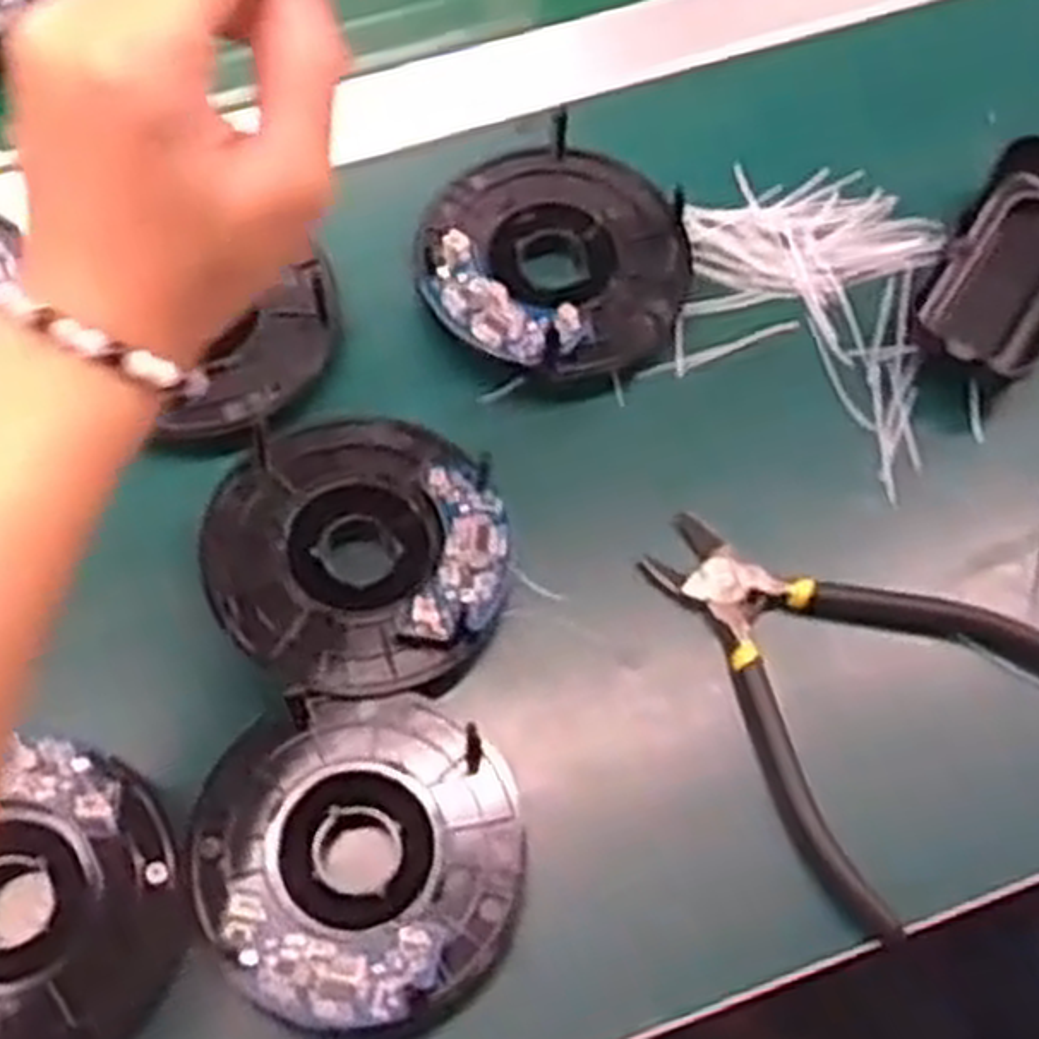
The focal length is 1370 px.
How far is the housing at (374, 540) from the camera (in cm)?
47.3
